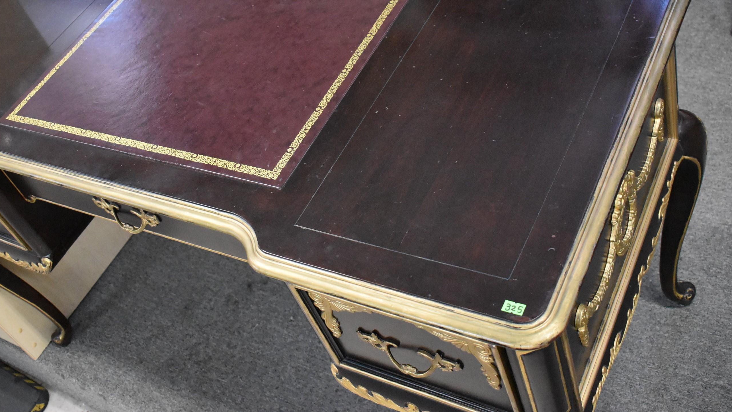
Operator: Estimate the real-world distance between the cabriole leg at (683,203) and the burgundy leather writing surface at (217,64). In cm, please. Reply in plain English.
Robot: That's roughly 88 cm.
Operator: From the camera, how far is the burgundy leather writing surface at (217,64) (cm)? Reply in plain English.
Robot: Close to 173 cm.
